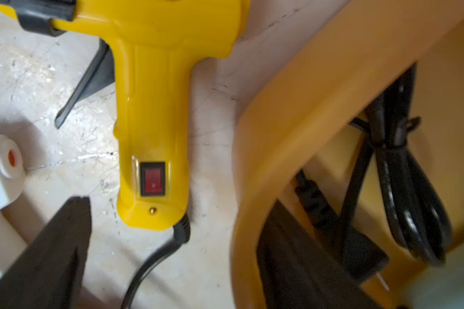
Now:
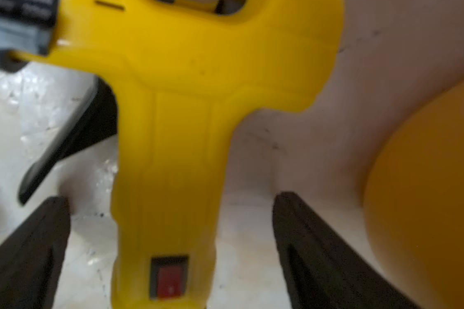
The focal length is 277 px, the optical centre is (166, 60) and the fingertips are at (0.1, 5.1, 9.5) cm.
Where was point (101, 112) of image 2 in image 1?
[104, 61]
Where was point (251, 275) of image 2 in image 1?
[224, 205]
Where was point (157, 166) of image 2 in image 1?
[137, 94]
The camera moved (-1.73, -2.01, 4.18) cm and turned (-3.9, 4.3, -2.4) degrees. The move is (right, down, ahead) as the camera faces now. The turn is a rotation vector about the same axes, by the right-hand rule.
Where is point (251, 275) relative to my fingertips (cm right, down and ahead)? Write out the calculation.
Same point in image 1: (224, 205)
Lens distortion: small
Corrected for the turn = (224, 205) rotated by (3.9, -4.3, 2.4) degrees = (196, 182)
Parallax in y = 182 − 275 = -93 px
Pixels from centre = 182 − 60 = 122 px
Depth = (focal length × move down − pixels from centre × move ahead) ÷ parallax = (277 × (-2.01) − 122 × 4.18) ÷ (-93) = (-556.77 − 509.96) ÷ (-93) = -1066.73 ÷ (-93) = 11.5 cm
Right of the camera ≈ 3.5 cm
Down from the camera ≈ 8.3 cm
Offset = (right, down, depth) − fingertips = (3.5, 8.3, 11.5) − (0.1, 5.1, 9.5) = (3.4, 3.2, 2.0) cm
Is that point where the fingertips would close? no
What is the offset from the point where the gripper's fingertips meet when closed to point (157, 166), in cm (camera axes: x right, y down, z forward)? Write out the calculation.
Same point in image 1: (137, 94)
Lens distortion: small
Corrected for the turn = (137, 94) rotated by (3.9, -4.3, 2.4) degrees = (115, 74)
Parallax in y = 74 − 166 = -92 px
Pixels from centre = 74 − 60 = 14 px
Depth = (focal length × move down − pixels from centre × move ahead) ÷ parallax = (277 × (-2.01) − 14 × 4.18) ÷ (-92) = (-556.77 − 58.52) ÷ (-92) = -615.29 ÷ (-92) = 6.7 cm
Right of the camera ≈ -0.2 cm
Down from the camera ≈ 2.4 cm
Offset = (right, down, depth) − fingertips = (-0.2, 2.4, 6.7) − (0.1, 5.1, 9.5) = (-0.3, -2.7, -2.8) cm
Is that point where the fingertips would close? no
